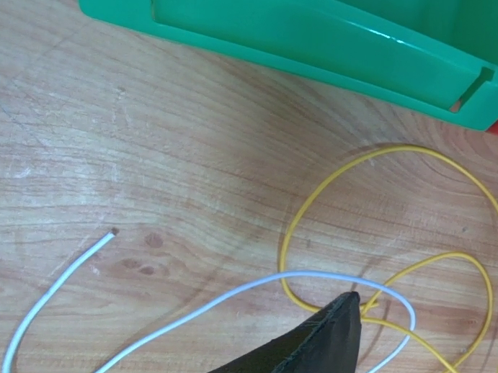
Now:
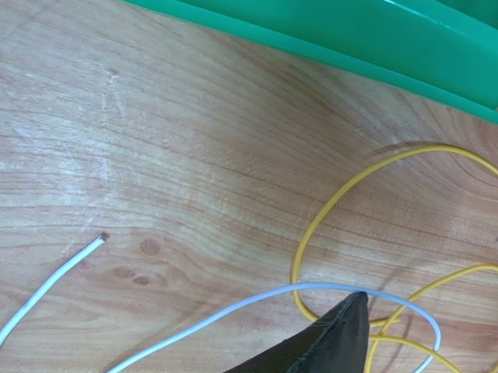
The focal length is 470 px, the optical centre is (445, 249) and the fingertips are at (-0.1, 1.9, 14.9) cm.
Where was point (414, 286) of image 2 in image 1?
[390, 273]
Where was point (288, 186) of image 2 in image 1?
[274, 184]
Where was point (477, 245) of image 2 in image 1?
[446, 235]
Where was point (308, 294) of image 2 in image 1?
[294, 282]
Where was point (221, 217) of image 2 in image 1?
[215, 213]
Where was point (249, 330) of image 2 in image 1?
[242, 315]
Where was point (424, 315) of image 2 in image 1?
[401, 300]
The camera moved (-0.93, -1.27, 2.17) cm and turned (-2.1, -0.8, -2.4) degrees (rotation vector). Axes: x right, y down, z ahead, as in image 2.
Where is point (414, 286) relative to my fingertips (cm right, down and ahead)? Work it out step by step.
In image 1: (390, 273)
Lens distortion: small
Without the rotation = (390, 273) rotated by (2.1, 0.8, 2.4) degrees = (396, 254)
Disparity in y = 254 - 286 = -32 px
Pixels from centre = 254 - 249 = 5 px
Depth = (focal length × move down - pixels from centre × move ahead) / disparity = (470 × (-1.27) - 5 × 2.17) / (-32) = (-596.9 - 10.85) / (-32) = -607.75 / (-32) = 19.0 cm
Right of the camera = (x - centre x) × depth / focal length = (414 - 445) × 19.0 / 470 = -1.3 cm
Down from the camera = (y - centre y) × depth / focal length = (286 - 249) × 19.0 / 470 = 1.5 cm
From the fingertips = (right, down, depth) - fingertips = (-1.3, 1.5, 19.0) - (-0.1, 1.9, 14.9) = (-1.2, -0.4, 4.1) cm
Would closing now pinch that exact spot? no
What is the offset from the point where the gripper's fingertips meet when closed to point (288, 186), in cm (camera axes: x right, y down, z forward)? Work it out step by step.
In image 1: (274, 184)
Lens distortion: small
Without the rotation = (274, 184) rotated by (2.1, 0.8, 2.4) degrees = (284, 160)
Disparity in y = 160 - 186 = -26 px
Pixels from centre = 160 - 249 = -89 px
Depth = (focal length × move down - pixels from centre × move ahead) / disparity = (470 × (-1.27) - (-89) × 2.17) / (-26) = (-596.9 - (-193.13)) / (-26) = -403.77 / (-26) = 15.5 cm
Right of the camera = (x - centre x) × depth / focal length = (288 - 445) × 15.5 / 470 = -5.2 cm
Down from the camera = (y - centre y) × depth / focal length = (186 - 249) × 15.5 / 470 = -2.1 cm
From the fingertips = (right, down, depth) - fingertips = (-5.2, -2.1, 15.5) - (-0.1, 1.9, 14.9) = (-5.1, -4.0, 0.6) cm
Would closing now pinch that exact spot? no
